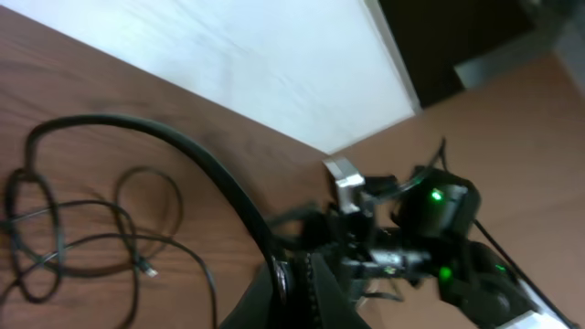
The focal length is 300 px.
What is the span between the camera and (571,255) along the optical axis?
2.586ft

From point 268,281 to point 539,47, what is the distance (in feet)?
3.786

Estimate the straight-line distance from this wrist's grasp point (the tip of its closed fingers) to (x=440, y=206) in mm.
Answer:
230

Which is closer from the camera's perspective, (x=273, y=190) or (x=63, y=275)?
(x=63, y=275)

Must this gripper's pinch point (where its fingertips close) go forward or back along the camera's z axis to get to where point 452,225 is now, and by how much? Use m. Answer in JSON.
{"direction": "forward", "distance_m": 0.190}

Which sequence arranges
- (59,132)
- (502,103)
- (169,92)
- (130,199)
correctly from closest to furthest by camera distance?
(59,132) → (130,199) → (169,92) → (502,103)

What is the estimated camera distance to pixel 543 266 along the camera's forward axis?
0.815 m

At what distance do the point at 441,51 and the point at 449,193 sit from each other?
66.2 centimetres

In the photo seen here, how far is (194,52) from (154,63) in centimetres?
6.8

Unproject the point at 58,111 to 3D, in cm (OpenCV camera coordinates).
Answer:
(-28.6, -6.4, 35.5)

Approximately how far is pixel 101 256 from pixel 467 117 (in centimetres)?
102.2

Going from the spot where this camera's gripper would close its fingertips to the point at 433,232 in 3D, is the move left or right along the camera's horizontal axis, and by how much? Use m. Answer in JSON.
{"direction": "right", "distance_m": 0.136}

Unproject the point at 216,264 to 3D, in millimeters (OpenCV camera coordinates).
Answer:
(-126, 161, 477)

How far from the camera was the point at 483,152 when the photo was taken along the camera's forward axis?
917 millimetres

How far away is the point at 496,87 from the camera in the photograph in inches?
36.10

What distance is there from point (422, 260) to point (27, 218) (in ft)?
1.301

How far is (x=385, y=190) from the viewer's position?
10.52 inches

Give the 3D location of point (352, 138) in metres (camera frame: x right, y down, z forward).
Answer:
(0.213, -0.098, 1.098)

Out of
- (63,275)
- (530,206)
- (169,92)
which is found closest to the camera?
(63,275)

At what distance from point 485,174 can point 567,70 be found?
35.7 centimetres

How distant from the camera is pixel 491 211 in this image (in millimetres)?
887

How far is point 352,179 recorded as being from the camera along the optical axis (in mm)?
256

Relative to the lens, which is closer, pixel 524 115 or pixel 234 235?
pixel 234 235

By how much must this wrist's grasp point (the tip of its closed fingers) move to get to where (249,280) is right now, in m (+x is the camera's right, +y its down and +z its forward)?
(-0.079, 0.173, 0.437)

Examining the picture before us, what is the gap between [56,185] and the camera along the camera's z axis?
0.323m

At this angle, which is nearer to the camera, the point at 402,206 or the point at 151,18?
the point at 402,206

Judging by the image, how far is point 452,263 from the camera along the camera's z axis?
0.955ft
